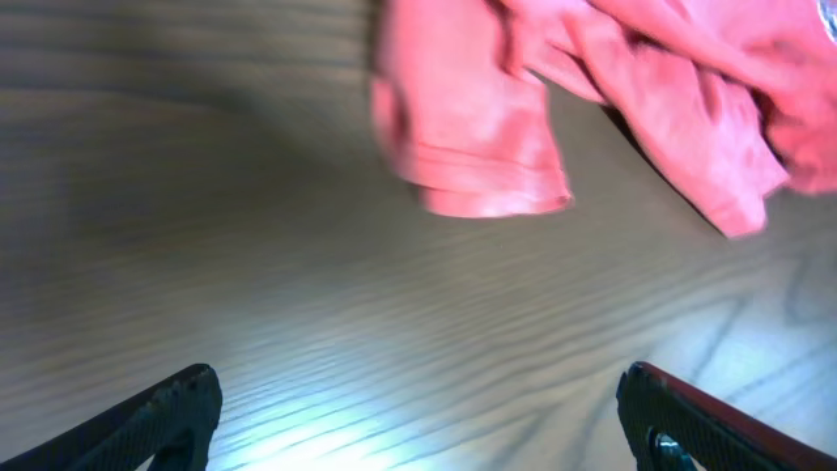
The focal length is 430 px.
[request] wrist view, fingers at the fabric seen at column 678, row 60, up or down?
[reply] Up
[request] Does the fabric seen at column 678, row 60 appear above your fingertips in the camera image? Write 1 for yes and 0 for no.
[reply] 1
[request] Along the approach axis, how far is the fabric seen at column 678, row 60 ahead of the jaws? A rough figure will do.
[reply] 8in
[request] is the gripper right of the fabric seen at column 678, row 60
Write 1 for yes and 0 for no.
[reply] 0
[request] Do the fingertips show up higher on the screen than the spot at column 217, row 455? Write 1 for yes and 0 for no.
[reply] 1
